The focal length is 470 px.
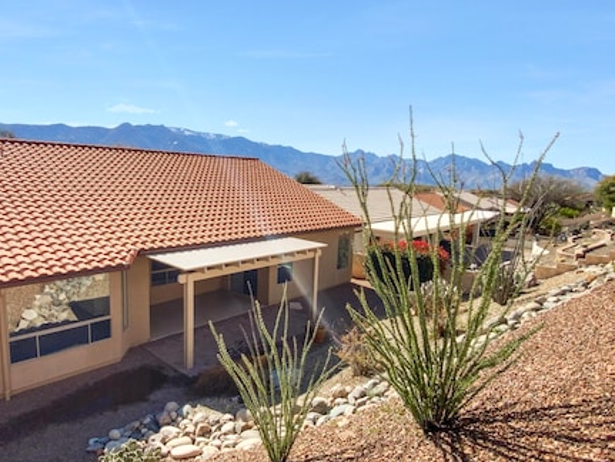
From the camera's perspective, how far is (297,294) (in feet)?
68.2

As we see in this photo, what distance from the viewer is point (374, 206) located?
34.0 m

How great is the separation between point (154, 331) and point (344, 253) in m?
11.5

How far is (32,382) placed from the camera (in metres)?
11.1

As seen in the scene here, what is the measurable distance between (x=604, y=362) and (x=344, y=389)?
503 cm

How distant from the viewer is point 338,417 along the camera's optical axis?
9218 mm

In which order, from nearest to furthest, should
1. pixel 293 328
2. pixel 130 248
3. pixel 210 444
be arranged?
pixel 210 444
pixel 130 248
pixel 293 328

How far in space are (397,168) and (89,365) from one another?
1018 centimetres

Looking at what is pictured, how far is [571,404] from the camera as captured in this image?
6977 mm

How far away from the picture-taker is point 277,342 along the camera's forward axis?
15989 mm

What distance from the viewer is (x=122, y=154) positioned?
20.3m

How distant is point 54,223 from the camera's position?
1322 cm

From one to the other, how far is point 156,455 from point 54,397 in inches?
194

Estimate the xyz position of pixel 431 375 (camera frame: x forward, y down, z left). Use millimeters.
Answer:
(6835, 2057, -1721)

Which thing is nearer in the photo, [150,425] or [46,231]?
[150,425]

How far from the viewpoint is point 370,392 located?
33.9ft

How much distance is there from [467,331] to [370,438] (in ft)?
7.34

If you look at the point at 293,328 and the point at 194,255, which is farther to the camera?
the point at 293,328

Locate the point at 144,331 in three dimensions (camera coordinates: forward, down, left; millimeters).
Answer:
(14508, 3253, 5264)

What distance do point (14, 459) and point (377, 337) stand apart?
24.4 feet

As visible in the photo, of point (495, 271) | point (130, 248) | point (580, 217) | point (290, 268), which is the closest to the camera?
point (495, 271)

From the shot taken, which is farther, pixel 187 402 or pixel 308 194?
pixel 308 194

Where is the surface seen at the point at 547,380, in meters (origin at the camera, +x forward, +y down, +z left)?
(7.98, 2.40, -3.78)
